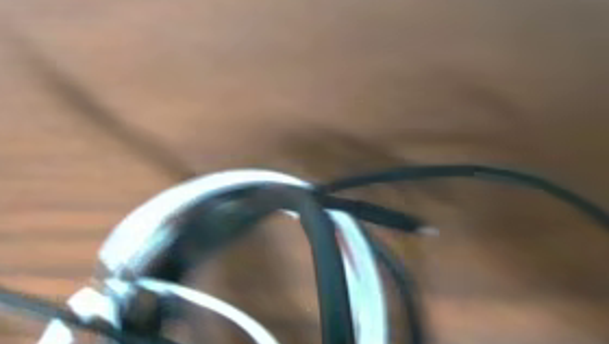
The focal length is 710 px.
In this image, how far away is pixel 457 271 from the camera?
27.5cm

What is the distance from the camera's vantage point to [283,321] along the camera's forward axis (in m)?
0.276

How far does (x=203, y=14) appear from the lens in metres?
0.340

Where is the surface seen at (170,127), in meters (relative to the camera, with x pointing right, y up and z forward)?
(-0.060, 0.020, 0.321)

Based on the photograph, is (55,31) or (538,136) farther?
(55,31)

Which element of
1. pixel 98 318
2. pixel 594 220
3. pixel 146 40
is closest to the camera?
pixel 594 220

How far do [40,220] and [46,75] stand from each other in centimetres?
7.4

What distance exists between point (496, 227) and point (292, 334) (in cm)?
9.1

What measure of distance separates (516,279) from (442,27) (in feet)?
0.384

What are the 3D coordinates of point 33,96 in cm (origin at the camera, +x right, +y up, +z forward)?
(-12.8, 3.5, 34.0)

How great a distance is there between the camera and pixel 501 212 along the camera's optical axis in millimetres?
280

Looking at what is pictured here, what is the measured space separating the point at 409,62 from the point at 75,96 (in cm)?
15.6

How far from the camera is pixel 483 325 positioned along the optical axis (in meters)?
0.266

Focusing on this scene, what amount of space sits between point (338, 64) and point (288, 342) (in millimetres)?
125

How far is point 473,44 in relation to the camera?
1.013 ft

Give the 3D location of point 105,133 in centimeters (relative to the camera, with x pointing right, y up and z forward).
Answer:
(-9.0, 1.7, 32.6)

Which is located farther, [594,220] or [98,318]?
[98,318]

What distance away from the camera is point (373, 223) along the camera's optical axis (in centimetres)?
28.8

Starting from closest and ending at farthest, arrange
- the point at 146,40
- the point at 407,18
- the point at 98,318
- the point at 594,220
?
1. the point at 594,220
2. the point at 98,318
3. the point at 407,18
4. the point at 146,40

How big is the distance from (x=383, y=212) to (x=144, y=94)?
125 millimetres

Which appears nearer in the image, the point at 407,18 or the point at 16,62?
the point at 407,18

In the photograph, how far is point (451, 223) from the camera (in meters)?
0.282

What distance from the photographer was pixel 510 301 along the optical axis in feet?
0.876
